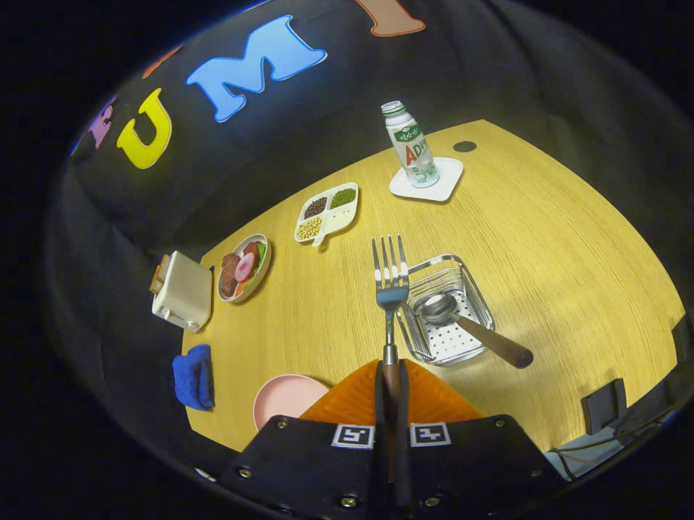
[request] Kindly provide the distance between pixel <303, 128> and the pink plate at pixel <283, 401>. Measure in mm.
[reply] 673 mm.
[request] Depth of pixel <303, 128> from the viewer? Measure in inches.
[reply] 20.9 in.
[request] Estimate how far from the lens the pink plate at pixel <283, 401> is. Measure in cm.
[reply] 28.3 cm.
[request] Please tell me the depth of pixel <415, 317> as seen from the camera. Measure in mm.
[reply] 240 mm.
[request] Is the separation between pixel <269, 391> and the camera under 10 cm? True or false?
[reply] False.
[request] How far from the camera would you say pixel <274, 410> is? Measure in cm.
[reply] 27.9 cm.
